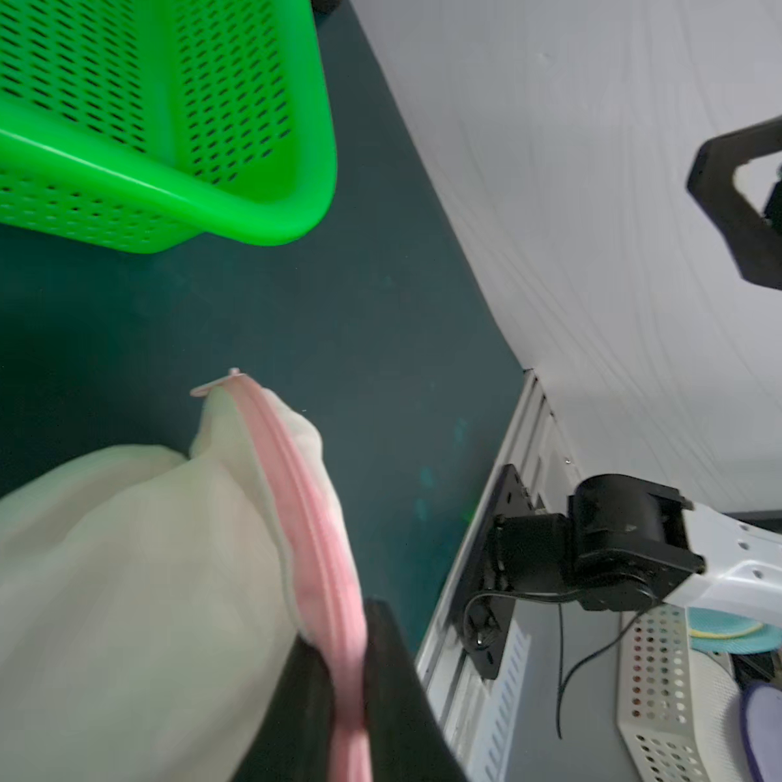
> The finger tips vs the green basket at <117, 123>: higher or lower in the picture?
Lower
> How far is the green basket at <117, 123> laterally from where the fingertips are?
Left by 12.2 centimetres
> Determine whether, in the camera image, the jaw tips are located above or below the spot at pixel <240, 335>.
Below
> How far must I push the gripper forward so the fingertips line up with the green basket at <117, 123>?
19.9 centimetres
